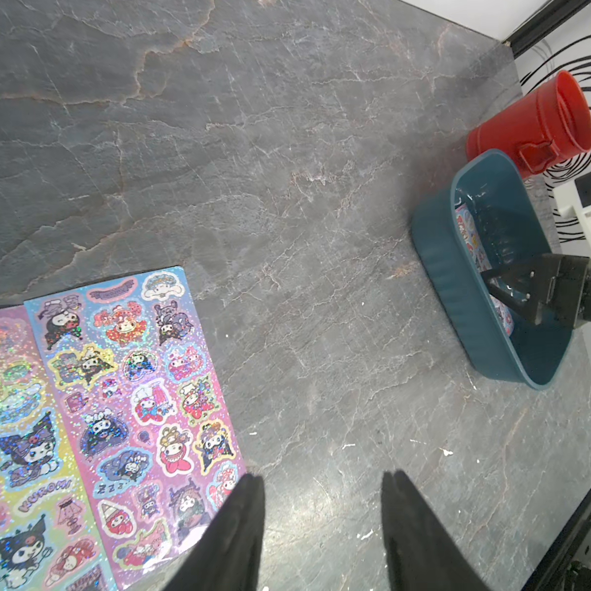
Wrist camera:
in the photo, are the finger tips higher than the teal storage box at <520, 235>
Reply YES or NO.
NO.
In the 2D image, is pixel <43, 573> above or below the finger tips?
Pixel <43, 573> appears below the finger tips in the 2D image.
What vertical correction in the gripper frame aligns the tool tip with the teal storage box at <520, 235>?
Shift 1.4 in down.
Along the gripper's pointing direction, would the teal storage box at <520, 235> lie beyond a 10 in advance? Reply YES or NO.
YES
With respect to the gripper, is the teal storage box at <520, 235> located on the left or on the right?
Right, as far as I can tell.
